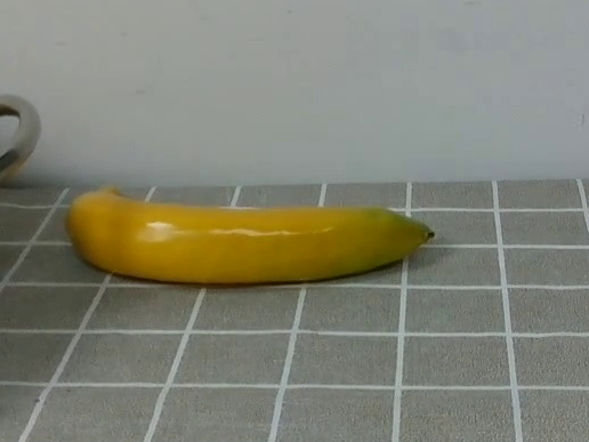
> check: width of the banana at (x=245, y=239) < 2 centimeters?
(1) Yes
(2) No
(2) No
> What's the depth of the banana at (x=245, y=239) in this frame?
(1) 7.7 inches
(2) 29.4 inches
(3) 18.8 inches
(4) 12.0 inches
(3) 18.8 inches
